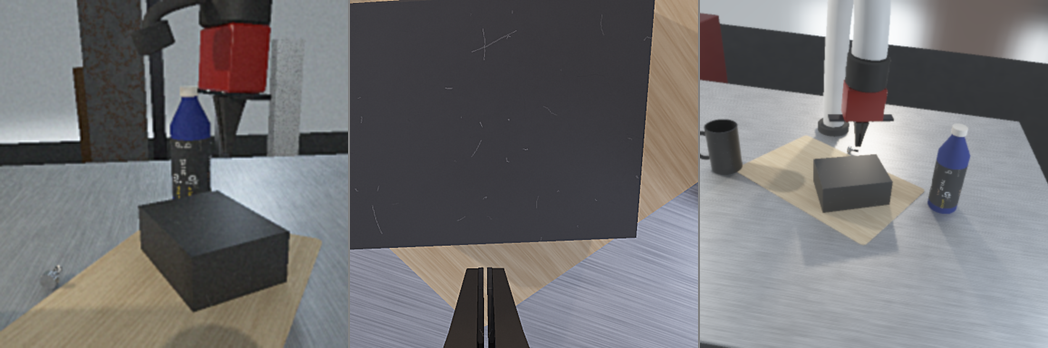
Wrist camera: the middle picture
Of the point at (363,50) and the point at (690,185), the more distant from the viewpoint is the point at (690,185).
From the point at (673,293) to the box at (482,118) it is 20 cm.
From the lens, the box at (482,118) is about 18 cm away.
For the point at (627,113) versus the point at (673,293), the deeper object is the point at (673,293).
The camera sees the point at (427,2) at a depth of 16 cm.
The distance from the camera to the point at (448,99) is 18 cm.
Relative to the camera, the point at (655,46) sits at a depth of 24 cm.
